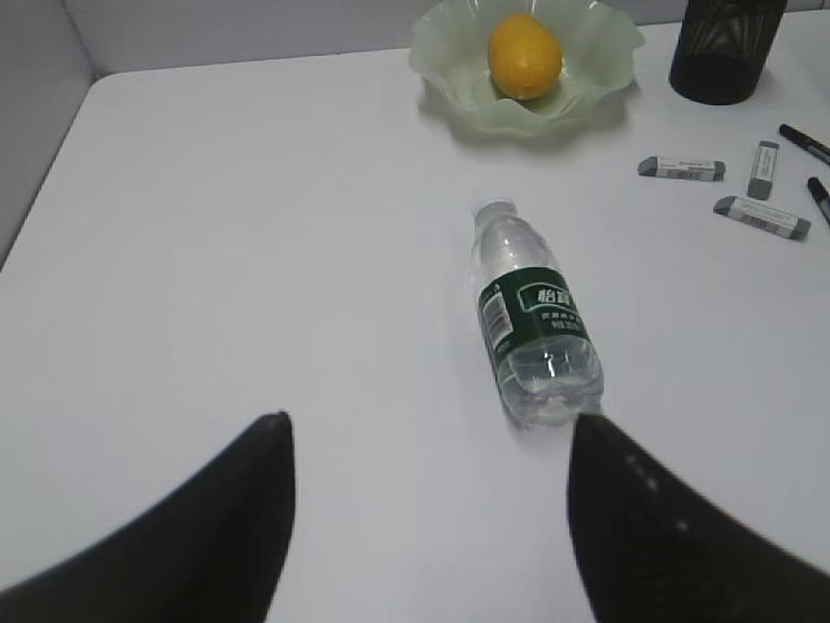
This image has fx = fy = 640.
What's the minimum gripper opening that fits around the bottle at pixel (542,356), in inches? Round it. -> Around 2 in.
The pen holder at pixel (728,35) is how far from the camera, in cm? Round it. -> Around 55 cm.
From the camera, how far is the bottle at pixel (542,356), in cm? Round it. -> Around 36 cm.
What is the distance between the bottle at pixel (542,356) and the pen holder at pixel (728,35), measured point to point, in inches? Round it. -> Around 15 in.
